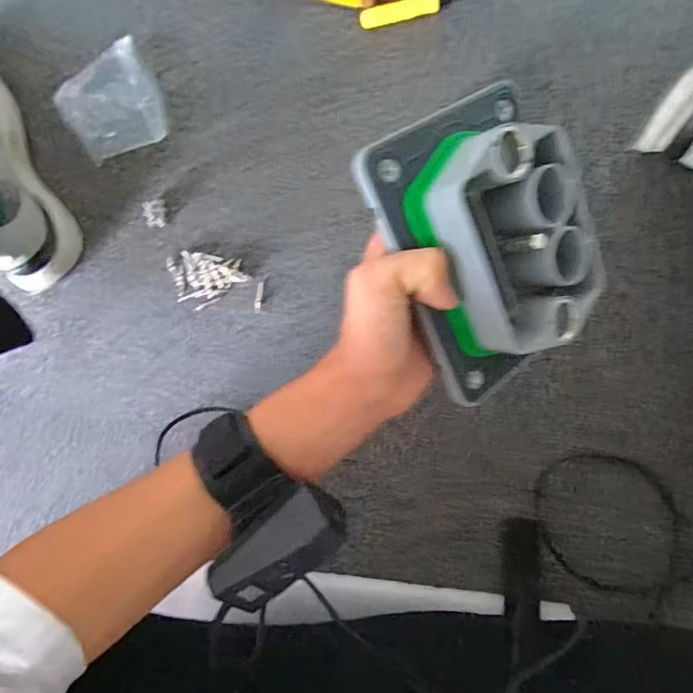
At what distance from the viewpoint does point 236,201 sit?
45.5cm

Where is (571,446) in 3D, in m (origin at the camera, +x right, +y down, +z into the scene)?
(0.214, 0.096, 0.422)

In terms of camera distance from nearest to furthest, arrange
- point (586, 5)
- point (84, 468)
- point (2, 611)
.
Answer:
point (2, 611), point (586, 5), point (84, 468)

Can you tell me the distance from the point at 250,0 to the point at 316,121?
140 mm

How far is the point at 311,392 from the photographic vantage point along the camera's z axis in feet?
0.777

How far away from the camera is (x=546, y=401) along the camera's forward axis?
1.390 ft

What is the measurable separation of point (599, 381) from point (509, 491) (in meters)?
0.135

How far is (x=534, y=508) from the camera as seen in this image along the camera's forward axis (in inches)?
16.59

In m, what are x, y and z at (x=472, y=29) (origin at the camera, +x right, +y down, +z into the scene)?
(0.120, -0.301, 0.420)

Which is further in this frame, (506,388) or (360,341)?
(506,388)

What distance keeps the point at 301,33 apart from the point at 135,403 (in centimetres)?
41.5

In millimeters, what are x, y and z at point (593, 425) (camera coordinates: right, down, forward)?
(234, 75, 419)

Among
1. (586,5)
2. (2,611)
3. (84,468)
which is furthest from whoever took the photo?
(84,468)

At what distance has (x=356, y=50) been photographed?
0.432 meters

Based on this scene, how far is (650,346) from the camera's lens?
40.9 cm

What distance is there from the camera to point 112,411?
1.575ft

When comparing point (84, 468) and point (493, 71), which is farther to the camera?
point (84, 468)

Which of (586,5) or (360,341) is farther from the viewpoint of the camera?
(586,5)

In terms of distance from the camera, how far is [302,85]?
1.451ft

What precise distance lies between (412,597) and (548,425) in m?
0.203

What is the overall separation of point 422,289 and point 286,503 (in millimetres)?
124

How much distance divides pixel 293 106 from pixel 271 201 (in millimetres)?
97

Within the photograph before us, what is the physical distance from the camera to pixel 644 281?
0.411m
